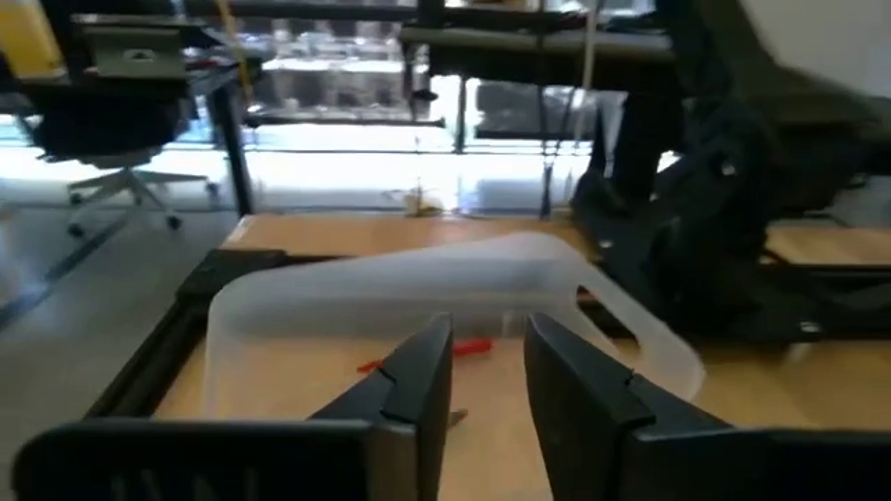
The vertical component of the red stick at (472, 345)'s offset from the gripper axis, in the wrist image, is 4.0 inches down.
The side of the gripper that the translucent whitish bin at (419, 298) is on is the left.
